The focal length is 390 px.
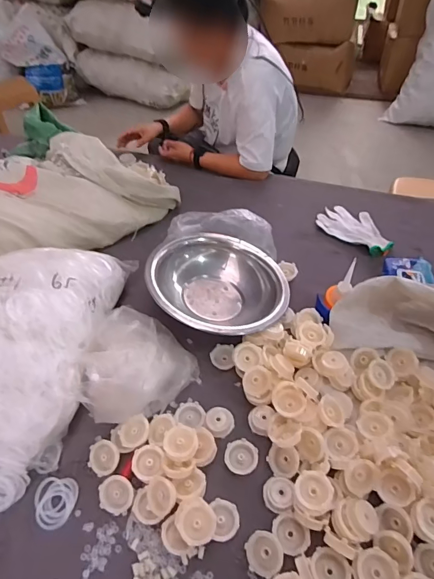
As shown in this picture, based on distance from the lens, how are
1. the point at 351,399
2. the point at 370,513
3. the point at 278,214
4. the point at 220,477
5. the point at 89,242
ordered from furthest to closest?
the point at 278,214 > the point at 89,242 > the point at 351,399 > the point at 220,477 > the point at 370,513

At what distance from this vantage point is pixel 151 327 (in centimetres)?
77.9

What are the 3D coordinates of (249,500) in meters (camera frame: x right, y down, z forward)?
(0.053, 0.341, 0.635)

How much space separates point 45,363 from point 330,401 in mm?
502

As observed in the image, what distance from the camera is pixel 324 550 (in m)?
0.580

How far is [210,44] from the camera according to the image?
3.873 ft

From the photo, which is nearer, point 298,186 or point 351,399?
point 351,399

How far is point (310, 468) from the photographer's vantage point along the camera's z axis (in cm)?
65.1

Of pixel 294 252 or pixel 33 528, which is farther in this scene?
pixel 294 252

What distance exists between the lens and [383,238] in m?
1.030

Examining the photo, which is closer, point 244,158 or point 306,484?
point 306,484

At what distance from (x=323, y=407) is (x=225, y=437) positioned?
7.06 inches

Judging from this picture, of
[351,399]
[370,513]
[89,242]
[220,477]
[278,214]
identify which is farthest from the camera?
[278,214]

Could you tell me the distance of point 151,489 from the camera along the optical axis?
2.050 feet

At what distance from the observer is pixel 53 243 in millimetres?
955

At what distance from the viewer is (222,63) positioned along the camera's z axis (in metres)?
1.210

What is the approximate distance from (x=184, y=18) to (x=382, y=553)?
133.2cm

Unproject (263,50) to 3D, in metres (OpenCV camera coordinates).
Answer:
(0.131, -0.676, 1.114)

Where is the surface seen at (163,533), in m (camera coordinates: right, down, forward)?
(-0.081, 0.367, 0.592)

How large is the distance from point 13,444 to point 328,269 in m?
0.760

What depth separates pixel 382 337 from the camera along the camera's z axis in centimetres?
79.0

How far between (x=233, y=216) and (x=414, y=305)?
1.481ft

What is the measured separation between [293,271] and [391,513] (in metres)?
0.533
